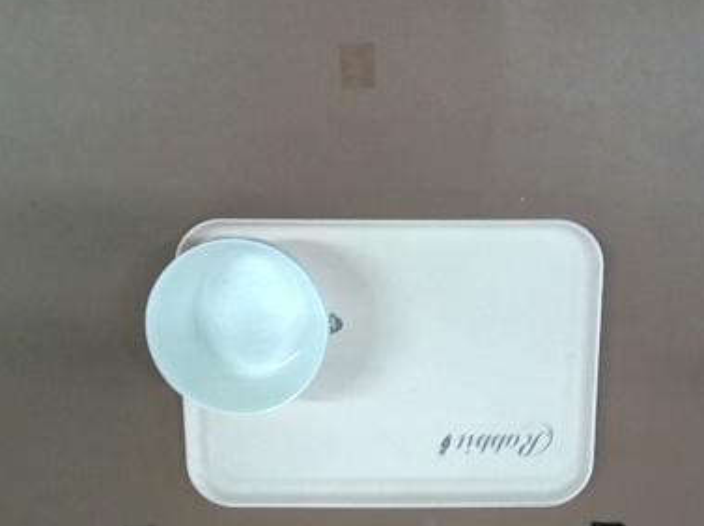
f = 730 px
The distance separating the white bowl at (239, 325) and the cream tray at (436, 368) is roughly 14.5 centimeters.
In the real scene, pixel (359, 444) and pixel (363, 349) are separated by 7.5 centimeters, point to point.
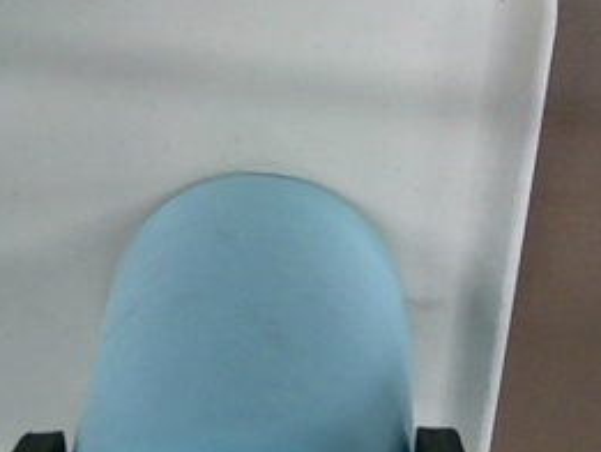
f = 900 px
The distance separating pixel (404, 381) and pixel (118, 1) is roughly 9.6 centimeters.
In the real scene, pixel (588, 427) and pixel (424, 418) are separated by 4.2 centimeters, point to point.
